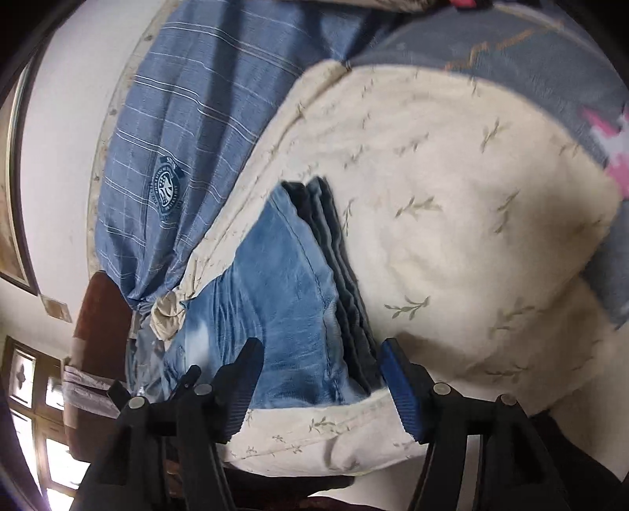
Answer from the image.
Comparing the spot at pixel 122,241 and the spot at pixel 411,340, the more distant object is the spot at pixel 122,241.
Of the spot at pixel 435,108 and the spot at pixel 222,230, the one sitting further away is the spot at pixel 222,230.
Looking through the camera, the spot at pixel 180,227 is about 0.531m away.
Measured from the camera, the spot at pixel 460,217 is 0.109m away.
